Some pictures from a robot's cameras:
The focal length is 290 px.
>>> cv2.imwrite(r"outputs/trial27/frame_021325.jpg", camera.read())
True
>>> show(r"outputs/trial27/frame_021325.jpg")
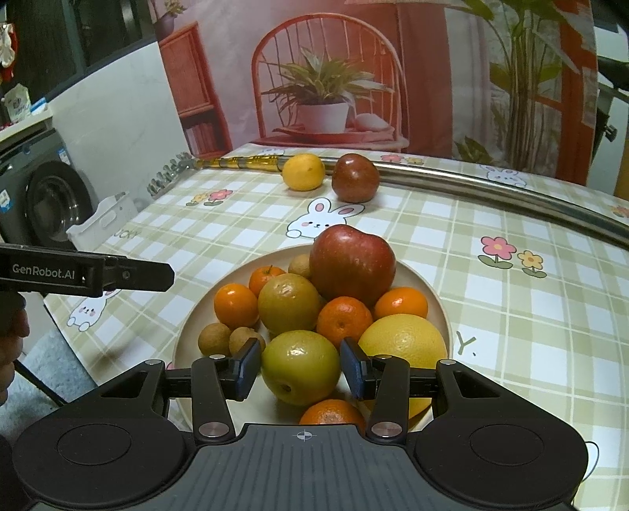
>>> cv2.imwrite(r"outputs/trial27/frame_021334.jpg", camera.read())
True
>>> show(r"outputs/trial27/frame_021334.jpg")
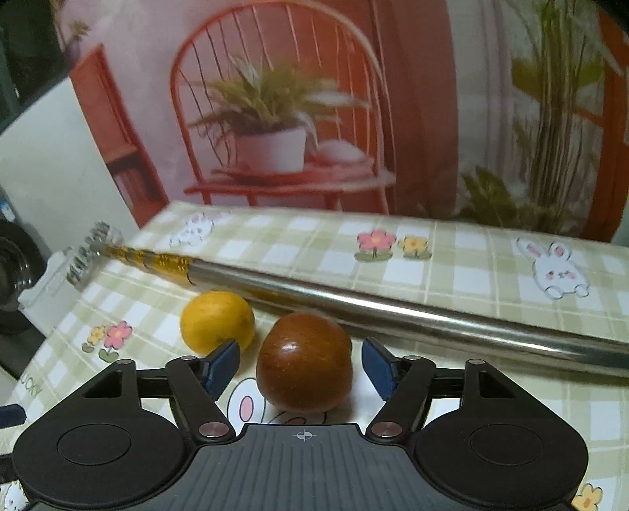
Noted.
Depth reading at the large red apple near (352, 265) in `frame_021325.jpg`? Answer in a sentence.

The distance between the lens and the large red apple near (352, 265) in `frame_021325.jpg` is 200mm.

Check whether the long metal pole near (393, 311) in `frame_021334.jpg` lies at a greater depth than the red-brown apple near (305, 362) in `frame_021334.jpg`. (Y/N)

Y

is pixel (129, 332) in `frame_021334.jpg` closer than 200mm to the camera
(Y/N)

N

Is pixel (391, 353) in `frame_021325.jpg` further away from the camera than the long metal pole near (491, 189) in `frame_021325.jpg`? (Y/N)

N

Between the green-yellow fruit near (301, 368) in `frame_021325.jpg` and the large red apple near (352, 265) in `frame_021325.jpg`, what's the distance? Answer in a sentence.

Going straight from the green-yellow fruit near (301, 368) in `frame_021325.jpg` to the large red apple near (352, 265) in `frame_021325.jpg` covers 91mm.

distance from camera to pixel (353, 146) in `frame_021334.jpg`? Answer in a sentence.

The distance from the camera to pixel (353, 146) in `frame_021334.jpg` is 467mm.

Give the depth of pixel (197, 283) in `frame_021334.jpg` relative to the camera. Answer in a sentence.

Pixel (197, 283) in `frame_021334.jpg` appears at a camera distance of 296mm.

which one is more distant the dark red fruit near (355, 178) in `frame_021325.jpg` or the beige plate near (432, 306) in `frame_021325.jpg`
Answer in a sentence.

Of the dark red fruit near (355, 178) in `frame_021325.jpg` and the beige plate near (432, 306) in `frame_021325.jpg`, the more distant from the viewpoint is the dark red fruit.

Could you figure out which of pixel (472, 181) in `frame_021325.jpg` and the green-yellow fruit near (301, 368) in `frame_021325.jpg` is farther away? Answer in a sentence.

Between pixel (472, 181) in `frame_021325.jpg` and the green-yellow fruit near (301, 368) in `frame_021325.jpg`, the object deeper in the scene is pixel (472, 181) in `frame_021325.jpg`.

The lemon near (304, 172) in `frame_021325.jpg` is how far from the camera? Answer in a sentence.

The range from the camera to the lemon near (304, 172) in `frame_021325.jpg` is 382mm.

